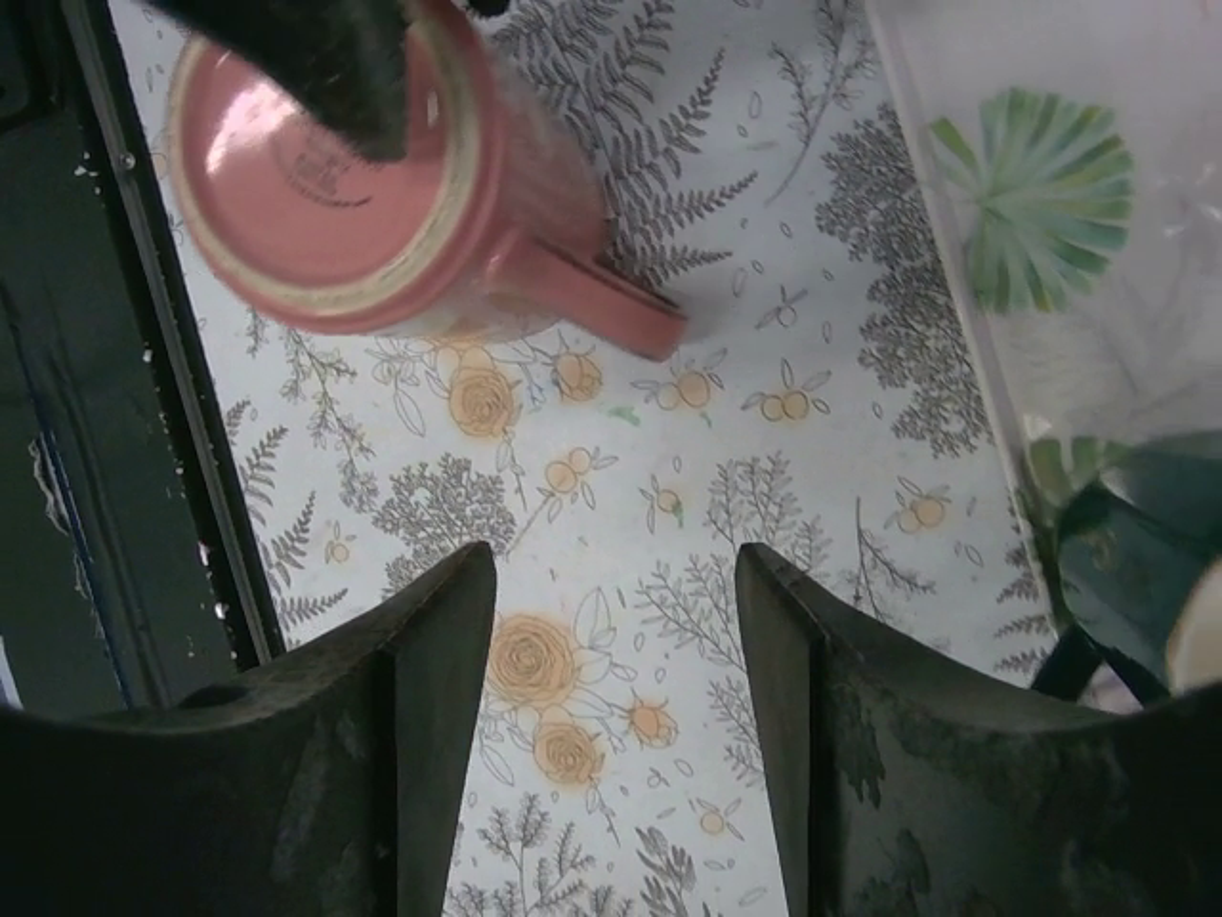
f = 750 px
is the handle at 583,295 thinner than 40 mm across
yes
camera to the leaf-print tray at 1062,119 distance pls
about 9.3 in
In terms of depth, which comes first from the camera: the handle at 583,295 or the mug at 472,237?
the mug
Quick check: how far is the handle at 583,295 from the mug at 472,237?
about 1.6 in
